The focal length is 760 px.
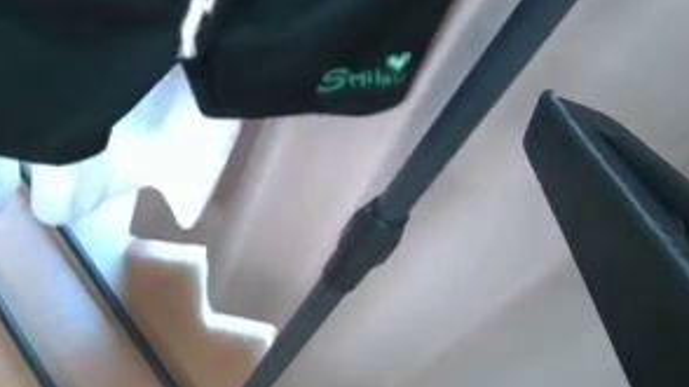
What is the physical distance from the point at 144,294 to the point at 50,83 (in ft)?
2.47

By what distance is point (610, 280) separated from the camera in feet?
0.43

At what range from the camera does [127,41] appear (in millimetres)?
576

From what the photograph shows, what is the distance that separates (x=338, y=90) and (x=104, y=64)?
19.9 cm

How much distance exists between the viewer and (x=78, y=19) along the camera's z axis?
1.788 ft

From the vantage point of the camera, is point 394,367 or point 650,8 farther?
point 394,367

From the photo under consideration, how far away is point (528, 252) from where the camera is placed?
31.37 inches

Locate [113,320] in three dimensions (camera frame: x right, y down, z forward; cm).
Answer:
(-39.3, 21.6, 124.9)

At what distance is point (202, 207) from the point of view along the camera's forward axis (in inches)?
40.25

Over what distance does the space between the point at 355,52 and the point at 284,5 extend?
78mm

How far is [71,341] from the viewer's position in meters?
1.20

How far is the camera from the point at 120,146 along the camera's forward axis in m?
0.92

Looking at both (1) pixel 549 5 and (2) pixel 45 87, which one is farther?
(2) pixel 45 87

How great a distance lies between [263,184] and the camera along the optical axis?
0.97 metres

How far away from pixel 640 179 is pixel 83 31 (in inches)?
19.95

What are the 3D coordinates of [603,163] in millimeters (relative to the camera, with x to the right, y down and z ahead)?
(41, -5, 133)

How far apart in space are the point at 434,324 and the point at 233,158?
32.3 cm

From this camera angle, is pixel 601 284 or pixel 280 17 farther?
pixel 280 17

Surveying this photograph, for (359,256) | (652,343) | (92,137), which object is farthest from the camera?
(92,137)

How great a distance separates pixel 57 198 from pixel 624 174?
872mm

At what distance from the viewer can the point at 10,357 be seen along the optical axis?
1144mm

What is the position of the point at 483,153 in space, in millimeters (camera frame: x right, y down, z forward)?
(122, -38, 722)

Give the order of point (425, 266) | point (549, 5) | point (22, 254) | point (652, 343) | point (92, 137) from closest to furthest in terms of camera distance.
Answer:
point (652, 343)
point (549, 5)
point (92, 137)
point (425, 266)
point (22, 254)
